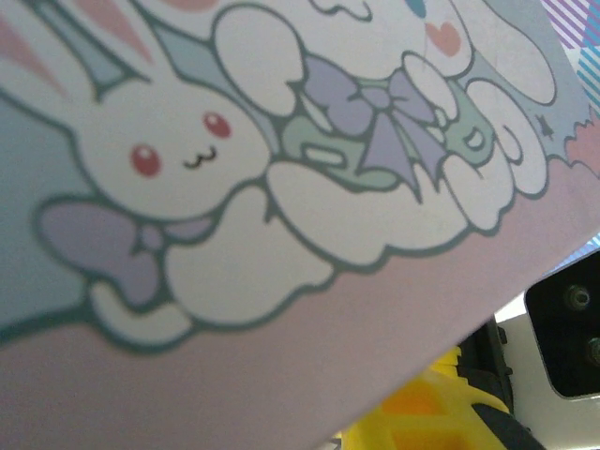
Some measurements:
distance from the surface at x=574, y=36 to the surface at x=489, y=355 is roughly 533 mm
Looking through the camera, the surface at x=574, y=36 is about 480 mm away.
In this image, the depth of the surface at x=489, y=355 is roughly 150 mm.
